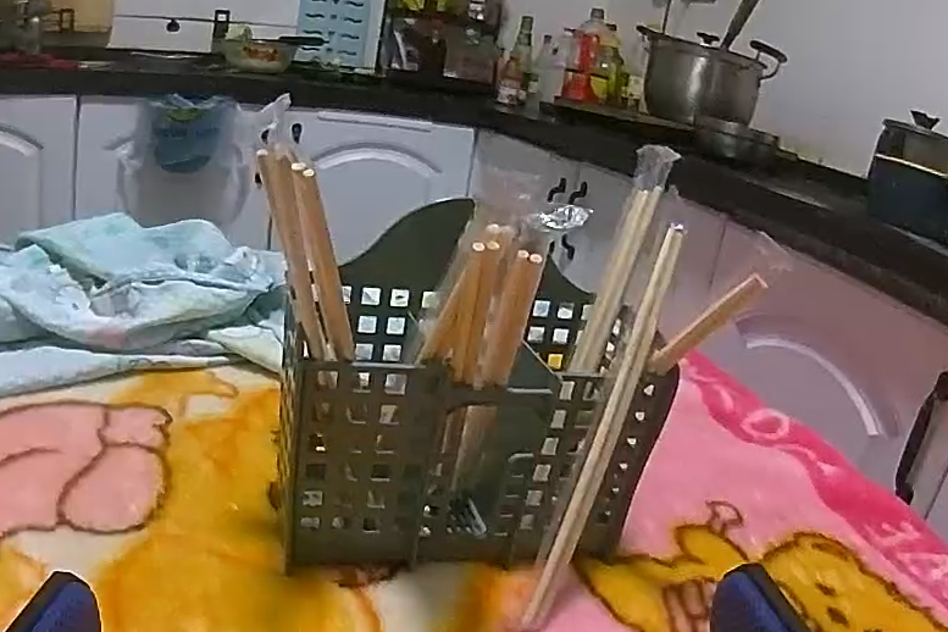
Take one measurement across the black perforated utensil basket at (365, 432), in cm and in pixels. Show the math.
Actual size: about 14.3 cm
Edges: (281, 385), (605, 379)
Size in pixels = sqrt((605 - 281)^2 + (385 - 379)^2) = 324 px
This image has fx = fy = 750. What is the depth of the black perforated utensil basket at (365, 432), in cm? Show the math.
Depth = focal length * actual size / size in pixels = 750 * 14.3 / 324 = 33.1 cm
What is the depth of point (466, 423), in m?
0.334
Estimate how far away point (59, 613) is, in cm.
9.6
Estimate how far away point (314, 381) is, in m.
0.300
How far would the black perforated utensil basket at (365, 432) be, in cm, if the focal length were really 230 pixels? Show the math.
Depth = focal length * actual size / size in pixels = 230 * 14.3 / 324 = 10.2 cm
